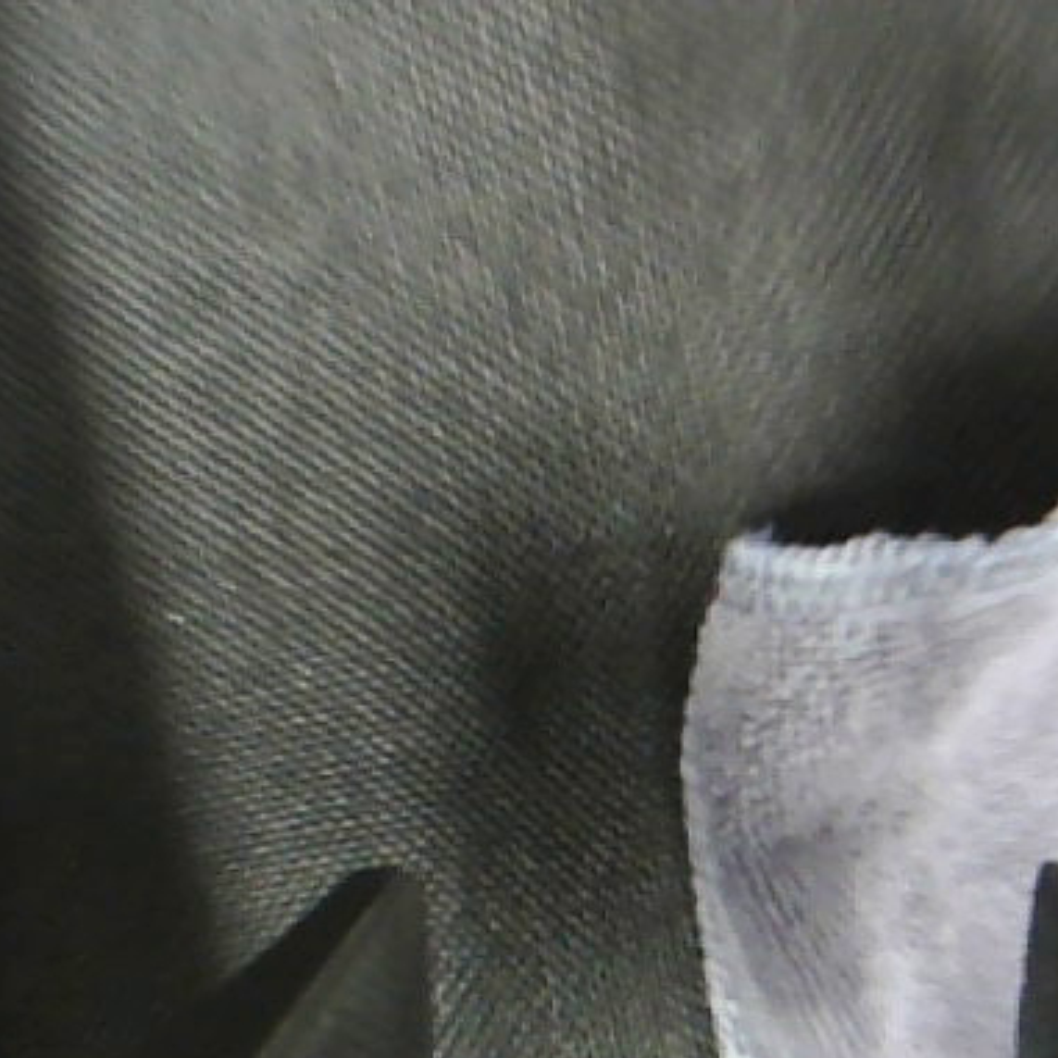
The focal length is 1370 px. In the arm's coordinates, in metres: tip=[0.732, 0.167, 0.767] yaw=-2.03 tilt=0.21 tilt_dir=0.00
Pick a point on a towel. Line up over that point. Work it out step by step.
Towel: pixel (951, 806)
Going straight down, the gripper lands at: (745, 834)
Gap right in the picture ≈ 0.022 m
Gap up in the picture ≈ 0.004 m
Picture right, in the arm's axes = (cos(yaw), sin(yaw)) = (cos(-2.03), sin(-2.03)) = (-0.443, -0.896)
Picture up, in the arm's axes = (-sin(yaw), cos(yaw)) = (0.896, -0.443)
Move = gap right × picture right + gap up × picture up = 0.022 × (-0.443, -0.896) + 0.004 × (0.896, -0.443) = (-0.006, -0.021) m
Goal = tip + move = (0.732, 0.167) + (-0.006, -0.021) = (0.726, 0.146) m
Distance to move = √((-0.006)² + (-0.021)²) = 0.022 m
Already lined up (within 0.02 m)? 0.022 ≥ 0.02, so no
